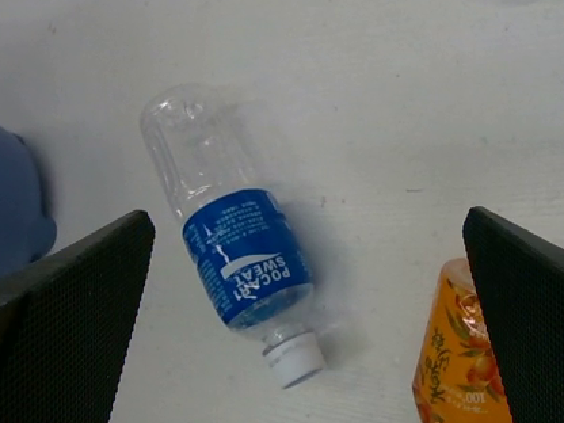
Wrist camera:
Which direction, left or right, aligns the end effector with the blue-labelled bottle located at (228, 225)?
1) left 2) right
1
Checking alignment with the orange bottle located at (464, 373): does the arm go left or right?
1) left 2) right
2
Is the blue-labelled bottle located at (228, 225) still farther away than 100 millimetres along the line the tool tip is pointing?
1) Yes 2) No
2
